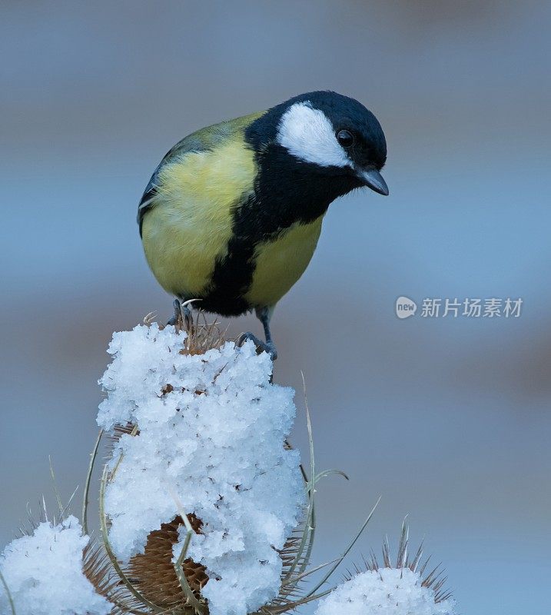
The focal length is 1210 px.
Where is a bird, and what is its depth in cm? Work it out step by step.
Position in the image: (255, 201)
Edges: (163, 287), (361, 104)
Apparent size = sqrt((361 - 163)^2 + (287 - 104)^2) = 270 px
Actual size: about 7.6 cm
Distance = focal length * actual size / apparent size = 1210 * 7.6 / 270 = 34.1 cm
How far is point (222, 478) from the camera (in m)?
0.242
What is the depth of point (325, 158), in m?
0.339
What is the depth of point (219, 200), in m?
0.337
